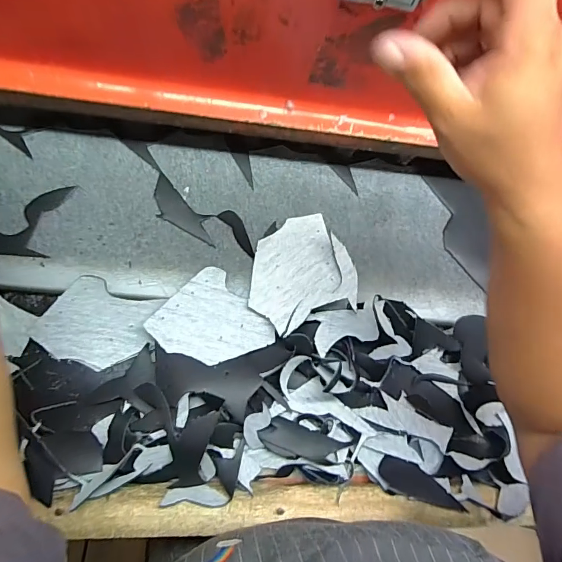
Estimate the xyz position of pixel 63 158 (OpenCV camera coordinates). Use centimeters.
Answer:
(-23.3, -13.0, 45.4)

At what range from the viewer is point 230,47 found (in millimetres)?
363

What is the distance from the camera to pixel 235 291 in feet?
1.469

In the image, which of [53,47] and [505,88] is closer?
[505,88]

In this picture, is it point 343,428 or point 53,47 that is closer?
point 53,47

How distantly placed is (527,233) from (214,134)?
33.7 cm

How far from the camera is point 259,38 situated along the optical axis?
0.355 metres

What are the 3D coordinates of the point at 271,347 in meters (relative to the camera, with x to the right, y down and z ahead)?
(-0.011, 0.073, 0.443)

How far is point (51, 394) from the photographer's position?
41.7 cm

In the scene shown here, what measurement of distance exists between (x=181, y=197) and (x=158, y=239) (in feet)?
0.176

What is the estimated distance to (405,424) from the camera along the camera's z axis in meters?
0.449

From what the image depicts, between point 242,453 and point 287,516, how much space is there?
0.245 ft

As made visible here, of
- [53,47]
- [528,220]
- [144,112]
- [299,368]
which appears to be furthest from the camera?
[299,368]

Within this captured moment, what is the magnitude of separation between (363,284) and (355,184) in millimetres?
123

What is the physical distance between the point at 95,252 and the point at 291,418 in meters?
0.273

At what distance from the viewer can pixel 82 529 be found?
0.352 meters

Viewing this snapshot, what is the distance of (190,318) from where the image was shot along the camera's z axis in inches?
17.19

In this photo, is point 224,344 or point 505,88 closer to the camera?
point 505,88

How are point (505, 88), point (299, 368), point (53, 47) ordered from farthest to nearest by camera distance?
point (299, 368), point (53, 47), point (505, 88)

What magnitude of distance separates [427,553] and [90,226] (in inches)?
16.41

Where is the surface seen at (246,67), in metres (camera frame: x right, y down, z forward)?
(-0.031, -0.191, 0.385)

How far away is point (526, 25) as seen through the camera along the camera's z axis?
20.4cm

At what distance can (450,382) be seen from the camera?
1.600 feet
